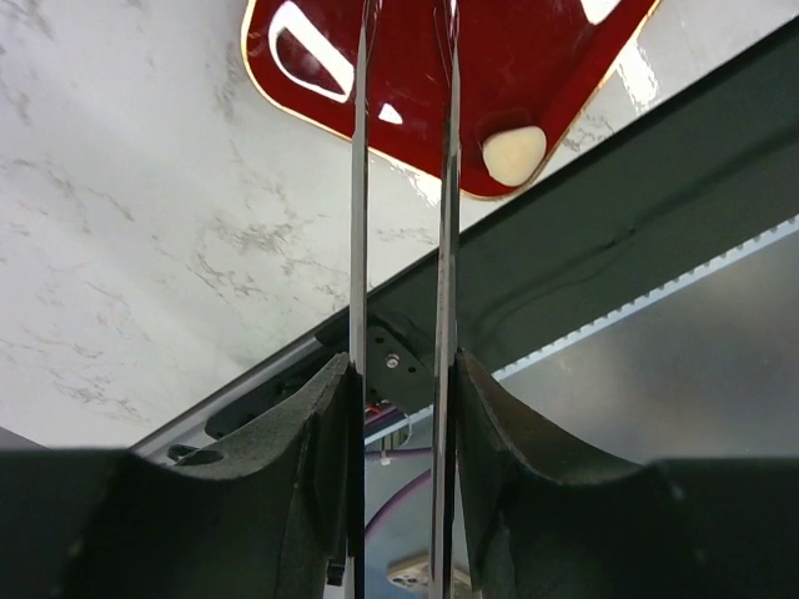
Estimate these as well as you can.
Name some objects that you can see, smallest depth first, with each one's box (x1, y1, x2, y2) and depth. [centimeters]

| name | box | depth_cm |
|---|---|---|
| red tray | [242, 0, 658, 198] | 25.3 |
| white round piece | [482, 126, 547, 187] | 26.6 |

